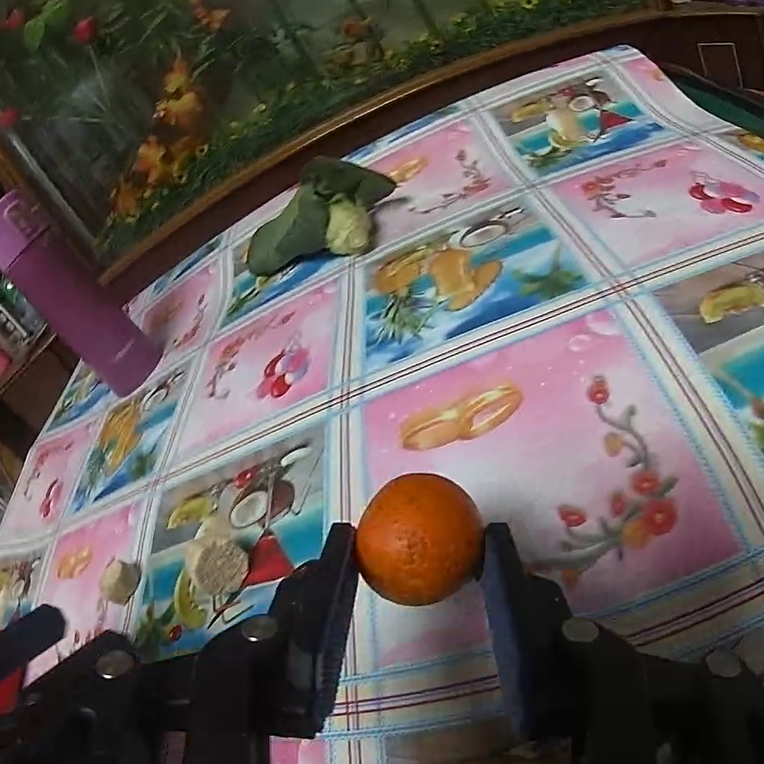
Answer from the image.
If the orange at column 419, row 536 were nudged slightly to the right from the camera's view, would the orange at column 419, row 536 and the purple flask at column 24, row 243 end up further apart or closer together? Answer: Further apart
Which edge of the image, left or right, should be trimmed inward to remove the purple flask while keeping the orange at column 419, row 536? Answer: Left
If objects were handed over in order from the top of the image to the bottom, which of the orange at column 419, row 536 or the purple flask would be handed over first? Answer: The purple flask
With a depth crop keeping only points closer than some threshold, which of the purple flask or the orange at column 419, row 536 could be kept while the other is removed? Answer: The orange
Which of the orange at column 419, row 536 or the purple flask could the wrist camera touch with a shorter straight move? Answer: The orange
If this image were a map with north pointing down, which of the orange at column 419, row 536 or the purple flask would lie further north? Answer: The orange
